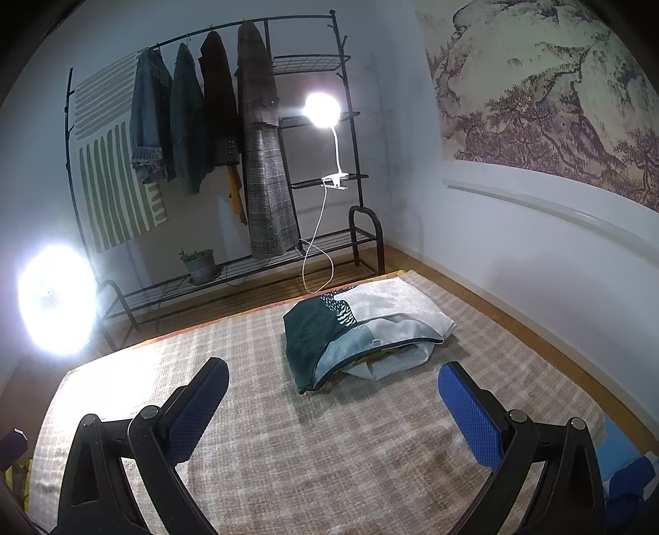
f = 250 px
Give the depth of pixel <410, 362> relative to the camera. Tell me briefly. 38.2 cm.
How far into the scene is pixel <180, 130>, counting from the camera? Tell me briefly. 59.7 cm.
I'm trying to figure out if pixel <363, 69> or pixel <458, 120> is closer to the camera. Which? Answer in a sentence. Pixel <458, 120> is closer to the camera.
